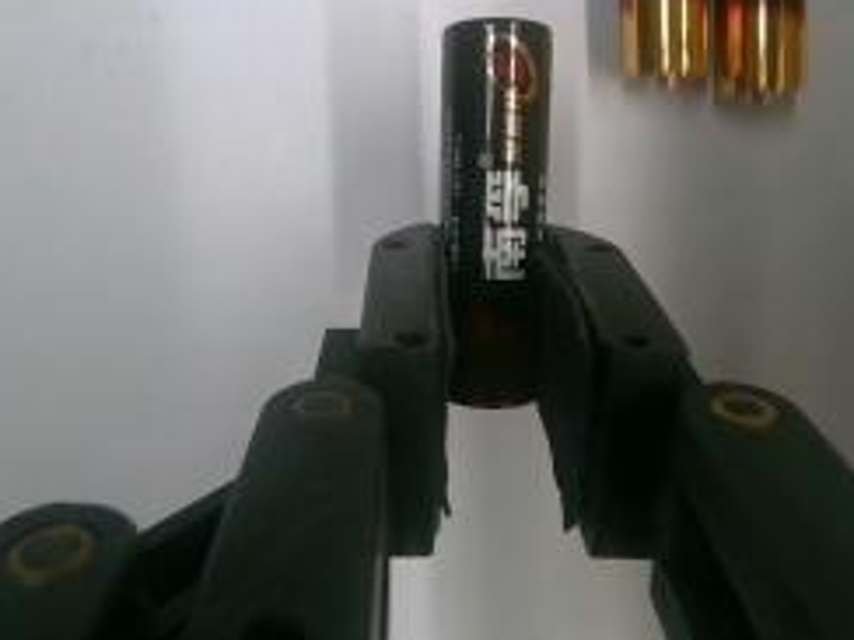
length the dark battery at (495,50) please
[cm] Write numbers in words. five centimetres
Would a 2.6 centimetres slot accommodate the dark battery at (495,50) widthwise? yep
